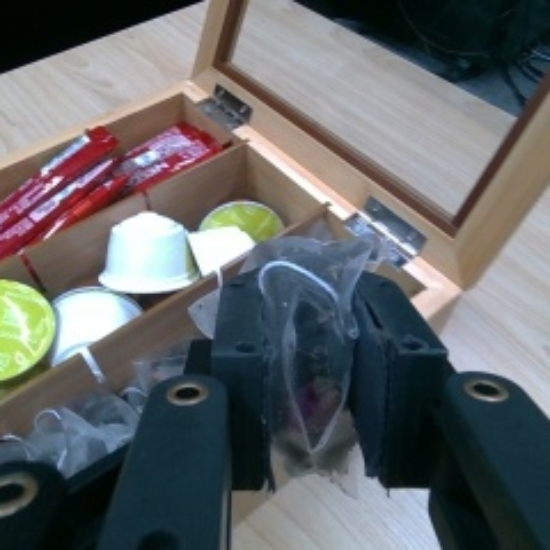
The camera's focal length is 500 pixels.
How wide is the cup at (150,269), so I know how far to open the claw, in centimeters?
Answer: 4.0 centimeters
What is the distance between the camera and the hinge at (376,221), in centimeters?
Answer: 25.2 centimeters
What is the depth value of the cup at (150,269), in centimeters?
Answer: 24.6 centimeters
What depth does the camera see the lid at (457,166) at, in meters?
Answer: 0.235 meters
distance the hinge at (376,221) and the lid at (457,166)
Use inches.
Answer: 1.8 inches
